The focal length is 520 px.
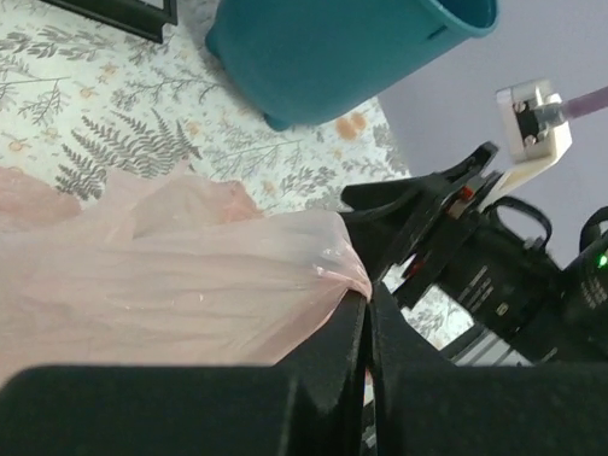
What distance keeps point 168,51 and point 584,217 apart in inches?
23.46

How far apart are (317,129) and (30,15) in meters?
0.34

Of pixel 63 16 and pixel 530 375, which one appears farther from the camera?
pixel 63 16

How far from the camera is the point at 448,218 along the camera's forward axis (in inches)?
10.80

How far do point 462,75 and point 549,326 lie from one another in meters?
0.61

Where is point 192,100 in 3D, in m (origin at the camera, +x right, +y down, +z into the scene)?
(-0.121, -0.142, 0.596)

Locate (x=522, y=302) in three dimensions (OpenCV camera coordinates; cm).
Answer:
(12.3, 4.2, 27.7)

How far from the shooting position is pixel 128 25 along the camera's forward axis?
0.57 meters

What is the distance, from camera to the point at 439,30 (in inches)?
18.76

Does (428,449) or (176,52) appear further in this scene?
(176,52)

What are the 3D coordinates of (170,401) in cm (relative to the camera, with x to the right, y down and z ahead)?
(-0.9, 1.1, 3.6)

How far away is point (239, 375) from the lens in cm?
3.6

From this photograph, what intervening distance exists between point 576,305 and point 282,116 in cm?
45.4

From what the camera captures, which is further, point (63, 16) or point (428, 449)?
point (63, 16)

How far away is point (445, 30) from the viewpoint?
475mm

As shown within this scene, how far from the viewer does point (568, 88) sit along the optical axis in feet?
2.25

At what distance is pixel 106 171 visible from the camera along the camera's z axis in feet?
1.65

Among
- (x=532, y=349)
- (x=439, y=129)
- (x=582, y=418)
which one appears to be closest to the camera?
(x=582, y=418)

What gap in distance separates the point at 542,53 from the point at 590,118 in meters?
0.12

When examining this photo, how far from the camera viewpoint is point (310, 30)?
518mm

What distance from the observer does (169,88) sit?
1.915ft

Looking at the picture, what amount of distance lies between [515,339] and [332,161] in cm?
46.4

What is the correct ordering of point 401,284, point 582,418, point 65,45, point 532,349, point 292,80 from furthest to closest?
1. point 292,80
2. point 65,45
3. point 401,284
4. point 532,349
5. point 582,418
